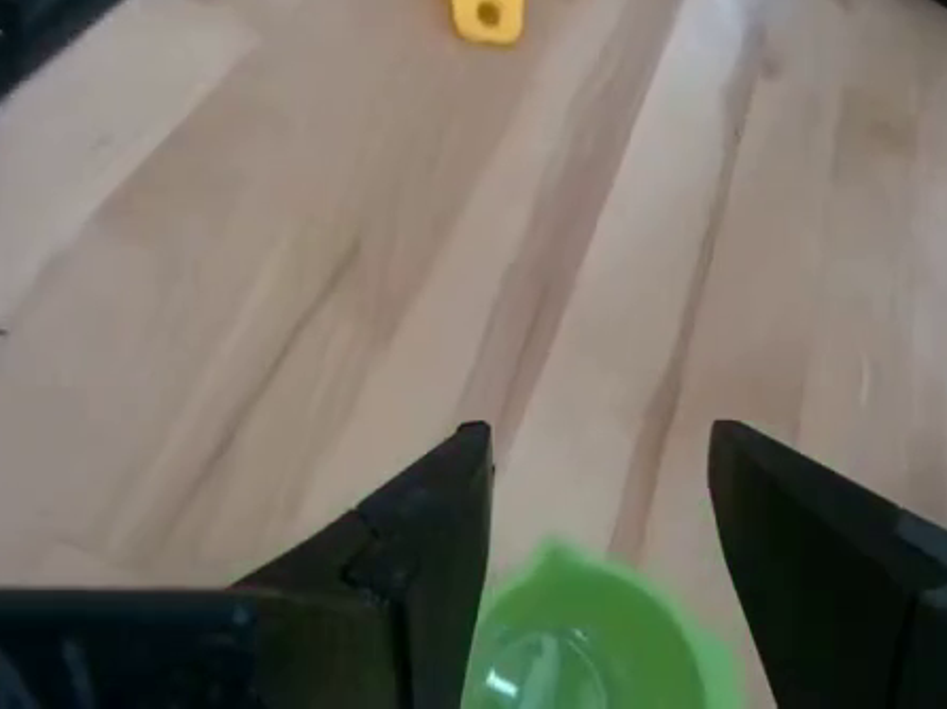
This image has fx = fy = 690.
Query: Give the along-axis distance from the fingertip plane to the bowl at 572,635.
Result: I'd say 1.9 inches.
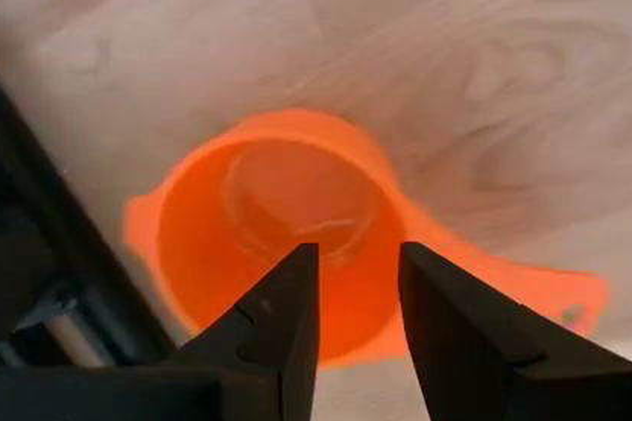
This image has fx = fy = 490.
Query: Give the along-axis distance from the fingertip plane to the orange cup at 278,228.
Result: I'd say 2.8 inches.
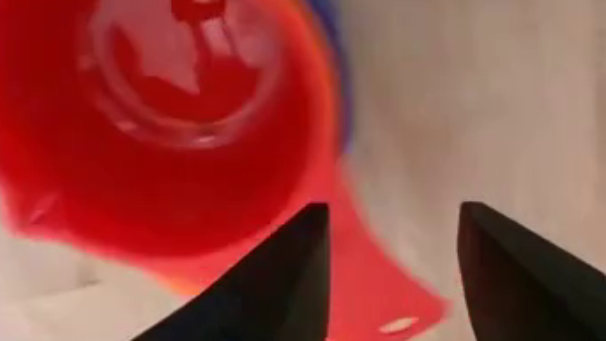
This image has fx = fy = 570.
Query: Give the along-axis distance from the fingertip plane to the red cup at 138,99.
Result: I'd say 2.4 inches.
